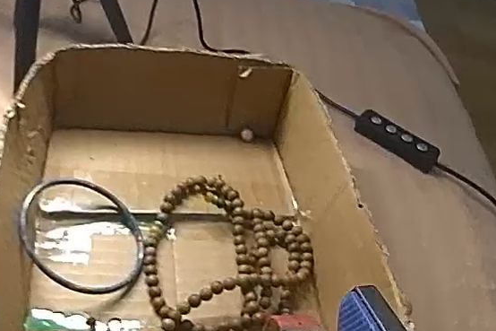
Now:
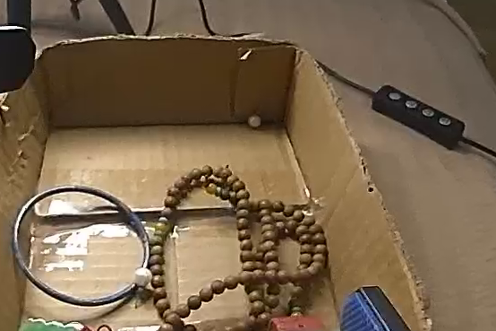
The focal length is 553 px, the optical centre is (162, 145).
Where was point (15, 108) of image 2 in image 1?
[28, 106]
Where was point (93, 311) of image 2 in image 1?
[97, 301]
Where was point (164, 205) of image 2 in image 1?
[160, 209]
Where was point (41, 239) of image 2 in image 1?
[45, 234]
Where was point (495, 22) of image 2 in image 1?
[466, 51]
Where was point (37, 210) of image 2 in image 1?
[41, 203]
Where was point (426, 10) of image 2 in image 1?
[407, 39]
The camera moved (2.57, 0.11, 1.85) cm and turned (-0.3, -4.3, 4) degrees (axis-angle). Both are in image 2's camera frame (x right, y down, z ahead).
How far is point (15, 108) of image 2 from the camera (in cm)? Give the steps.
Same point in image 1: (28, 106)
Lens distortion: small
With the camera's turn undone = (28, 106) rotated by (0.3, 4.3, -4) degrees = (69, 112)
Disparity in x = 69 - 15 = 54 px
Pixels from centre = 69 - 162 = -93 px
Depth = (focal length * move right - pixels from centre * move ahead) / disparity = (553 * 2.57 - (-93) * 1.85) / 54 = (1421.21 - (-172.05)) / 54 = 1593.26 / 54 = 29.5 cm
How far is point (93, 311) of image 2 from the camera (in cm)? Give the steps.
Same point in image 1: (97, 301)
Lens distortion: too large to triangulate
Depth ~ 25.3 cm
